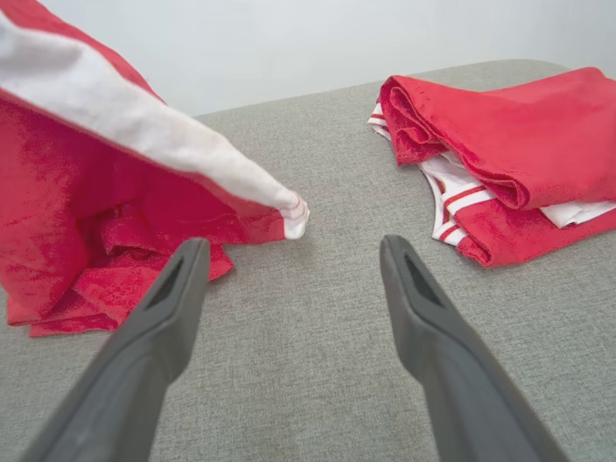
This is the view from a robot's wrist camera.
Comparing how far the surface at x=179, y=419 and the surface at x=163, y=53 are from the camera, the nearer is the surface at x=179, y=419.
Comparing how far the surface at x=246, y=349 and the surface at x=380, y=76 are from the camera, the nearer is the surface at x=246, y=349.
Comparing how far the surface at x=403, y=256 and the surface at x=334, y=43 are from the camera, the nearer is the surface at x=403, y=256.
